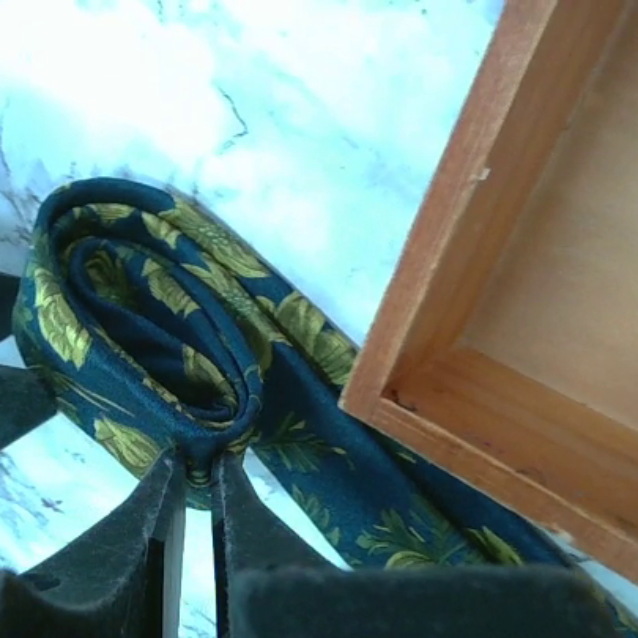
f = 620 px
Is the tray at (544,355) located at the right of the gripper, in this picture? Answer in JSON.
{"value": true}

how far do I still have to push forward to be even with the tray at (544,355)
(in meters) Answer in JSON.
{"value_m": 0.009}

